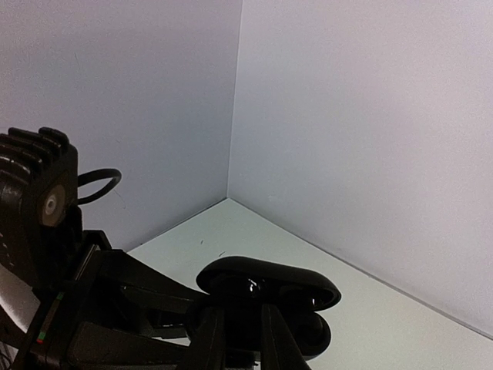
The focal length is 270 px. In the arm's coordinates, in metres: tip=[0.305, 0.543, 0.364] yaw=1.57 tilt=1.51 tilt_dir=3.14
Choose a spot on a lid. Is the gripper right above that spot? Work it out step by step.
Lid: pixel (269, 279)
Spot straight below the gripper: (237, 330)
Error right in the picture ≈ 0.013 m
Error up in the picture ≈ 0.018 m
Picture right, in the arm's axes = (cos(yaw), sin(yaw)) = (cos(1.57), sin(1.57)) = (0.001, 1.000)
Picture up, in the arm's axes = (-sin(yaw), cos(yaw)) = (-1.000, 0.001)
Move = error right * picture right + error up * picture up = 0.013 * (0.001, 1.000) + 0.018 * (-1.000, 0.001) = (-0.018, 0.013) m
New position = tip + move = (0.305, 0.543) + (-0.018, 0.013) = (0.287, 0.556) m
Distance to move = sqrt((-0.018)^2 + 0.013^2) = 0.022 m
Lined up (within 0.02 m)? 0.022 >= 0.02, so no
